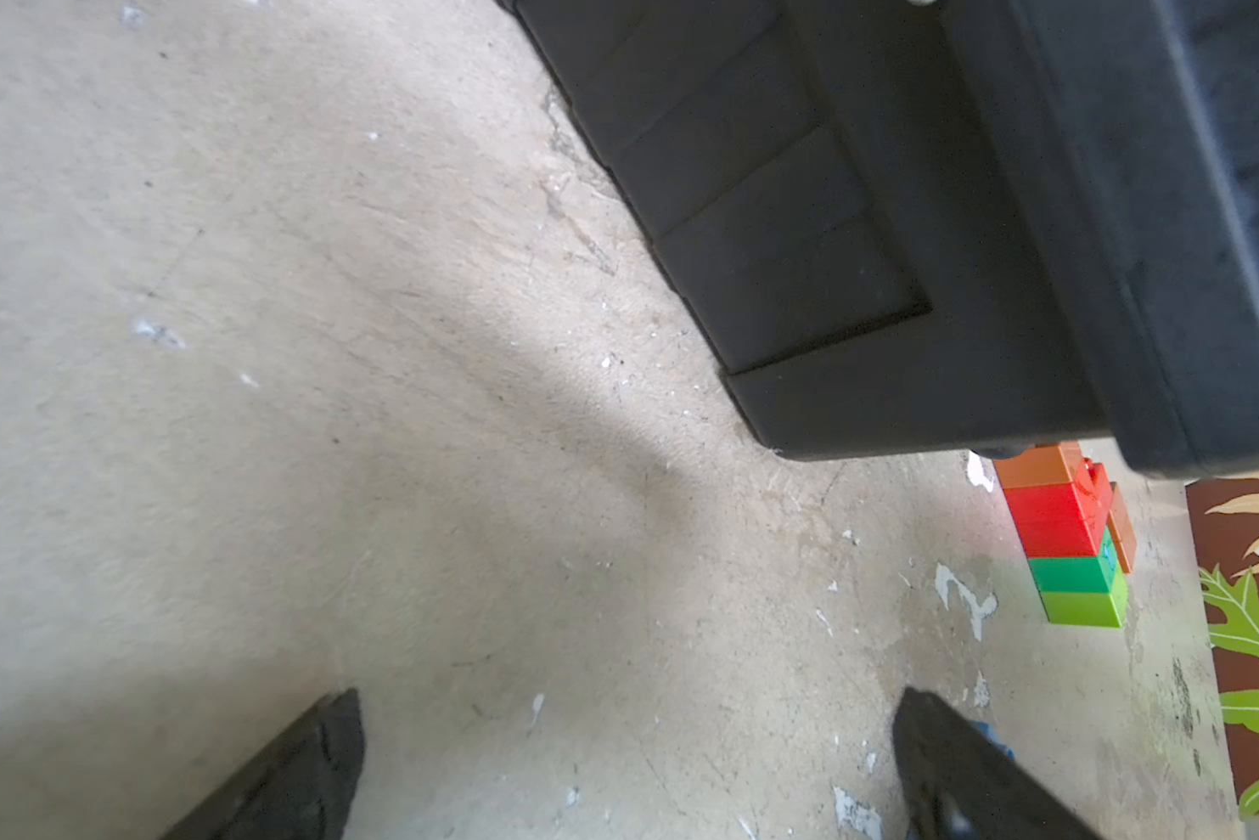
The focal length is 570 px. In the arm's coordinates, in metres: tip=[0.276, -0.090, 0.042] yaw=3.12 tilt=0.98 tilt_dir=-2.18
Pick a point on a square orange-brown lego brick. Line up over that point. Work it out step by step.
Square orange-brown lego brick: at (1050, 465)
Spot straight below the gripper: (532, 700)
Offset right in the picture ≈ 0.272 m
Offset up in the picture ≈ 0.074 m
Picture right, in the arm's axes = (cos(yaw), sin(yaw)) = (cos(3.12), sin(3.12)) = (-1.000, 0.022)
Picture up, in the arm's axes = (-sin(yaw), cos(yaw)) = (-0.022, -1.000)
Move = offset right × picture right + offset up × picture up = 0.272 × (-1.000, 0.022) + 0.074 × (-0.022, -1.000) = (-0.274, -0.068) m
Goal = tip + move = (0.276, -0.090) + (-0.274, -0.068) = (0.002, -0.158) m
Length of the move = √((-0.274)² + (-0.068)²) = 0.282 m
Lined up before moving (within 0.02 m)? 0.282 ≥ 0.02, so no
